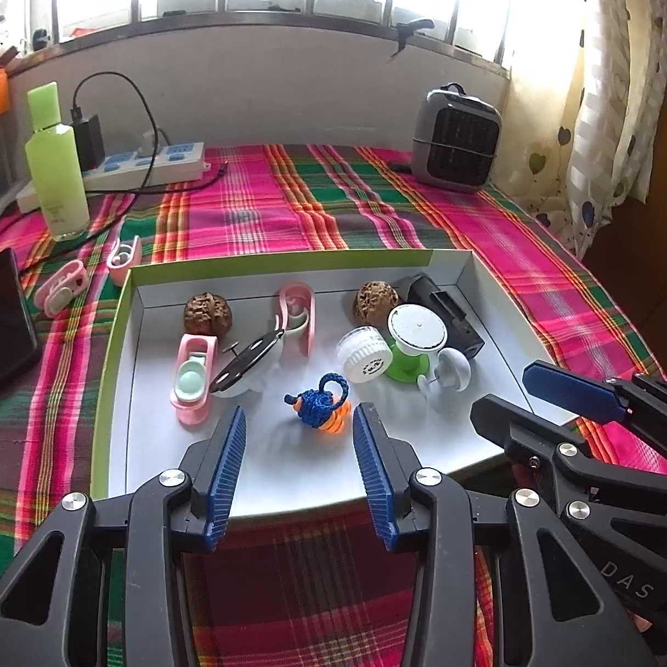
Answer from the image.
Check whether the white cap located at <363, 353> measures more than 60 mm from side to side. no
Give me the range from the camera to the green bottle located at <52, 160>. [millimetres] about 210 mm
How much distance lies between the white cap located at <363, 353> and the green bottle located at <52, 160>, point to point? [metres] about 0.296 m
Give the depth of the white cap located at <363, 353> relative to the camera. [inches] about 6.6 in
